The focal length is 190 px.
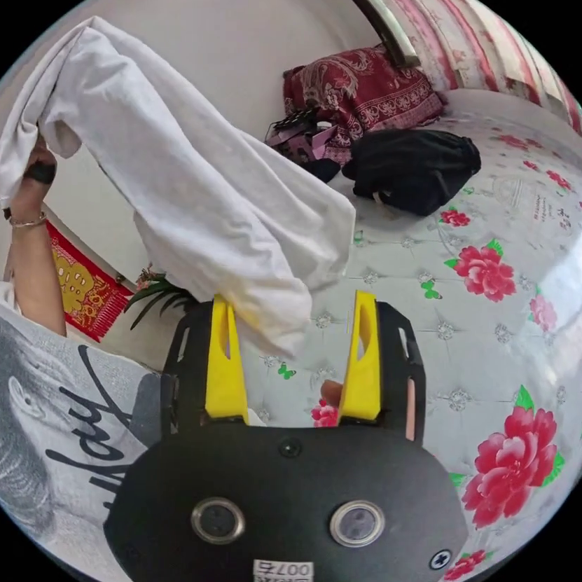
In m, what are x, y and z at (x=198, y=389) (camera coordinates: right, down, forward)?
(-0.034, 0.036, 0.062)

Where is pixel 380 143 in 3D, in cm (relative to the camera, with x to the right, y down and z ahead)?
(26.5, -42.8, 44.3)

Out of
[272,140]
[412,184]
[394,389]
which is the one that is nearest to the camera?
[394,389]

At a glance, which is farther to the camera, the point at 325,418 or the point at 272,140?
the point at 272,140

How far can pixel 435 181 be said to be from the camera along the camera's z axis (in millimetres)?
360

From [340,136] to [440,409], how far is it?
3.950 feet

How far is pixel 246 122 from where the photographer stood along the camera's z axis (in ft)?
3.270

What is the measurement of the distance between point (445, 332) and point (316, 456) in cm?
38.3

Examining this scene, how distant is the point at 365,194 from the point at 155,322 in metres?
1.595

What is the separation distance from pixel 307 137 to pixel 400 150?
2.158 ft

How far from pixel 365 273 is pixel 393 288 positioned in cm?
8.4

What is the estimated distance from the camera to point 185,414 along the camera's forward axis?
0.177ft

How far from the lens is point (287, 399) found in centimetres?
36.5

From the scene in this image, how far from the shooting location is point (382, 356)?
7.3 centimetres

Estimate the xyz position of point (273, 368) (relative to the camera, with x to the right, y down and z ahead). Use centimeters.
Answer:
(-3.9, 17.6, 42.6)

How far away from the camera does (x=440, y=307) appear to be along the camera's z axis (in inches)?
12.88

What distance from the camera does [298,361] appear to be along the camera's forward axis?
0.411 m

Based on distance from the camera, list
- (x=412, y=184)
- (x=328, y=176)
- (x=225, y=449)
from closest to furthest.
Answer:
(x=225, y=449)
(x=412, y=184)
(x=328, y=176)

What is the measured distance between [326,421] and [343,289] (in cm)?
29.1

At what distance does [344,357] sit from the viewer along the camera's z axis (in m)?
0.367

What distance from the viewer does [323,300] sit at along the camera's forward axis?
18.64 inches

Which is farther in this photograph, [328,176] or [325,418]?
[328,176]

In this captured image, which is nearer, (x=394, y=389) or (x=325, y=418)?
(x=394, y=389)
